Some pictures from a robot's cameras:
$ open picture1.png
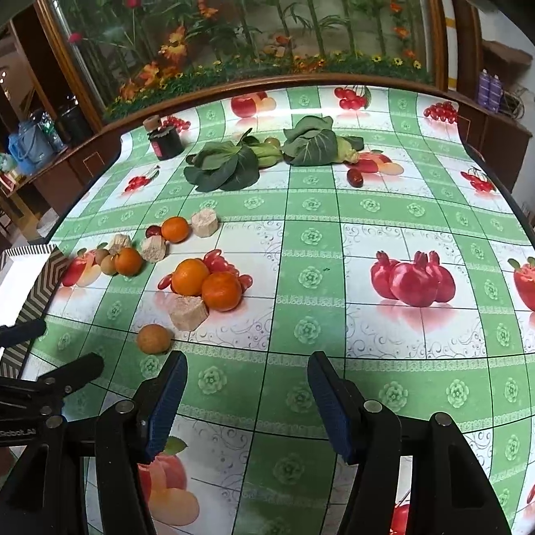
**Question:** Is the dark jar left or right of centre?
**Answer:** left

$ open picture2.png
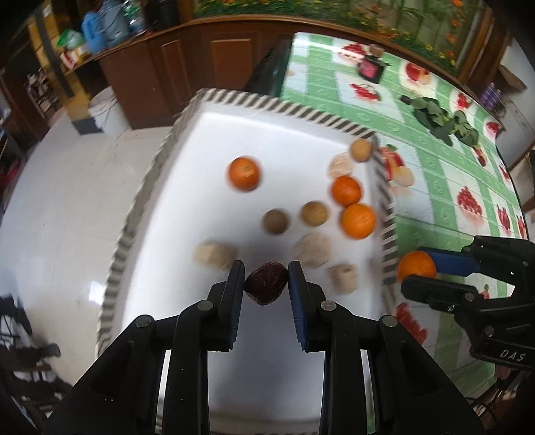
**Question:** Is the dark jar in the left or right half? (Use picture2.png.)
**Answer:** right

